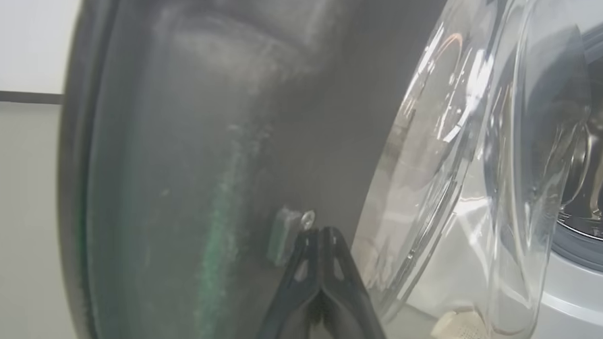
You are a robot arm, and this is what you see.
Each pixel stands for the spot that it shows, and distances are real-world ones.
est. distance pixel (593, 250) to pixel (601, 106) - 191 mm
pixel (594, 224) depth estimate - 405 mm
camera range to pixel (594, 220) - 406 mm
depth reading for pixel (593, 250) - 407 mm
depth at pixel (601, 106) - 376 mm
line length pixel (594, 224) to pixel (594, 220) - 5 mm
